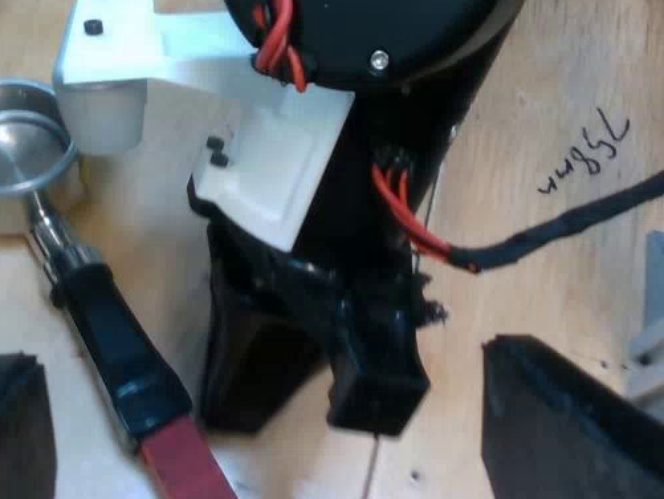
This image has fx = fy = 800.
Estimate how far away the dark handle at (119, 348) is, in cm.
31.0
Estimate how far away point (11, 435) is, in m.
0.101
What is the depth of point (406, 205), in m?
0.229
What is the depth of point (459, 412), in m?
0.326
